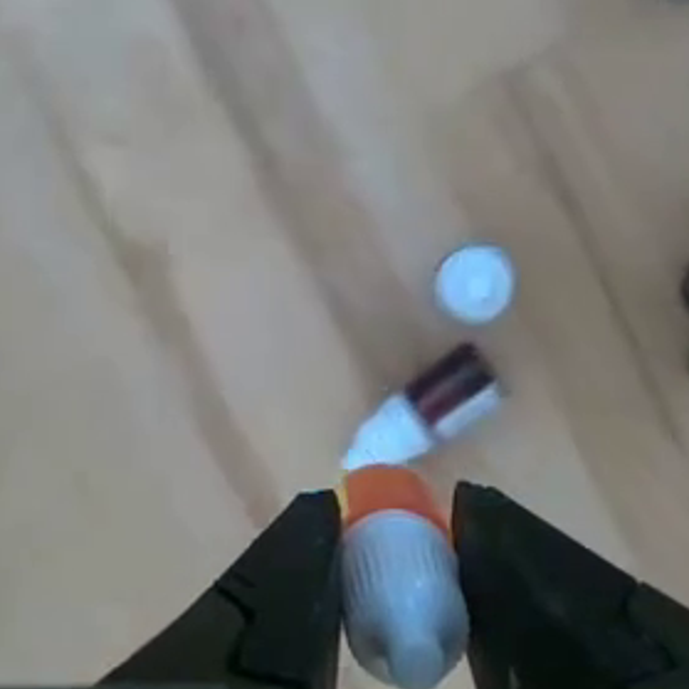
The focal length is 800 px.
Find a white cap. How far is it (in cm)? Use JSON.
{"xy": [475, 277], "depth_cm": 18.2}
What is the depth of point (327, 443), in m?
0.230
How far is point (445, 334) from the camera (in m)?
0.222
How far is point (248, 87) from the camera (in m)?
0.222
